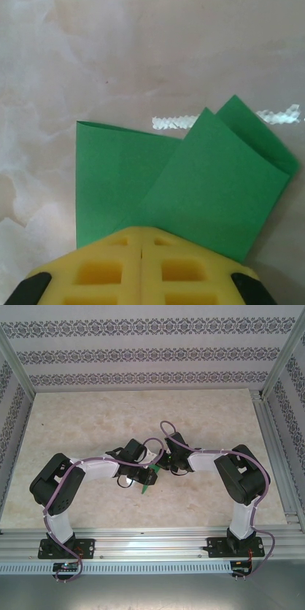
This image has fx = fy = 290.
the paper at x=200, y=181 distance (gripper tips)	3 cm
